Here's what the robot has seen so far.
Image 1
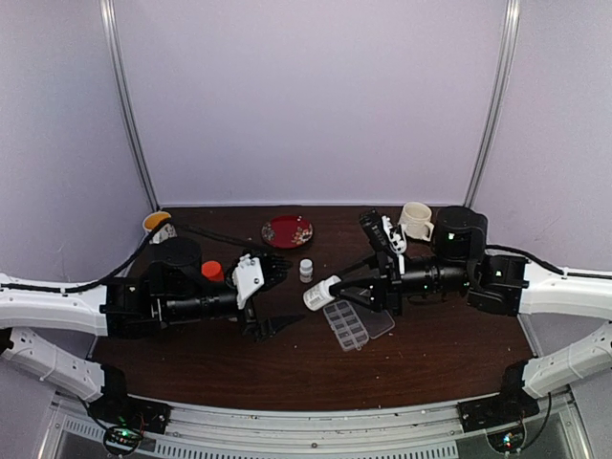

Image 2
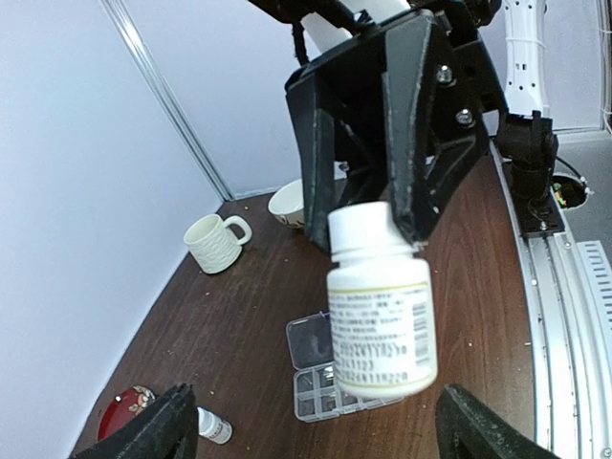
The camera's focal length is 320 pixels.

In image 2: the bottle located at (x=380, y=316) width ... 3.2 cm.
